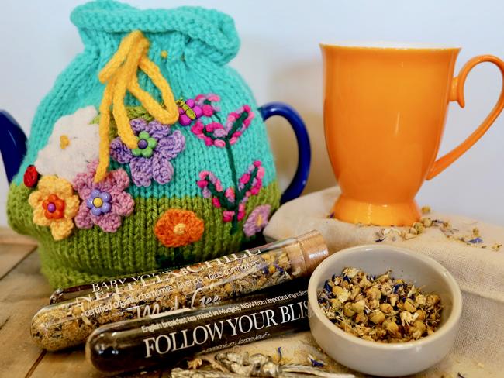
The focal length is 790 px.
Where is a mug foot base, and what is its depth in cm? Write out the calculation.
Pixel: (375, 212)
Edge pixels: (333, 210), (419, 215)
Span in pixels = sqrt((419 - 333)^2 + (215 - 210)^2) = 86 px
Real span ≈ 5.7 cm
Depth = focal length * real span / span in pixels = 790 * 5.7 / 86 = 52.4 cm
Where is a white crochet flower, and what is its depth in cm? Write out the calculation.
Pixel: (70, 146)
Edge pixels: (50, 174), (95, 109)
Span in pixels = sqrt((95 - 50)^2 + (174 - 109)^2) = 79 px
Real span ≈ 4.8 cm
Depth = focal length * real span / span in pixels = 790 * 4.8 / 79 = 48.0 cm
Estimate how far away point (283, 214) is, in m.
0.525
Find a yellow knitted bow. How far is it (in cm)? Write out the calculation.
Pixel: (129, 81)
Edge pixels: (102, 179), (141, 32)
Span in pixels = sqrt((141 - 102)^2 + (179 - 32)^2) = 152 px
Real span ≈ 9.1 cm
Depth = focal length * real span / span in pixels = 790 * 9.1 / 152 = 47.3 cm
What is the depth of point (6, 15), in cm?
59.2
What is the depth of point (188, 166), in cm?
47.9
